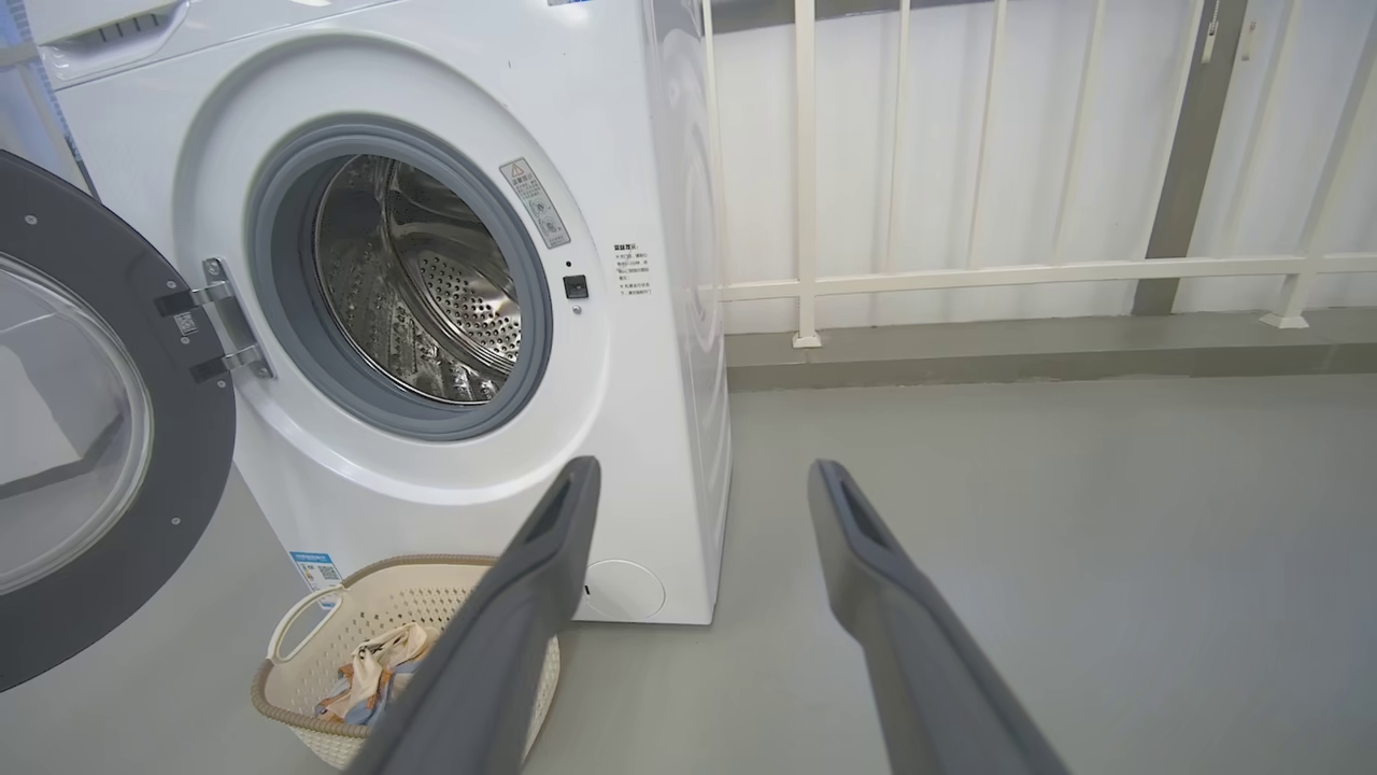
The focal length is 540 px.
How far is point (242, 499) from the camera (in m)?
1.07
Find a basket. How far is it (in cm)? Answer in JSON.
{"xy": [413, 588], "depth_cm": 66.9}
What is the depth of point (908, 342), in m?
1.29
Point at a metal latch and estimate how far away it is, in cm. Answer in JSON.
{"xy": [217, 294], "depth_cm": 53.8}
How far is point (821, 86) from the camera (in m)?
1.13
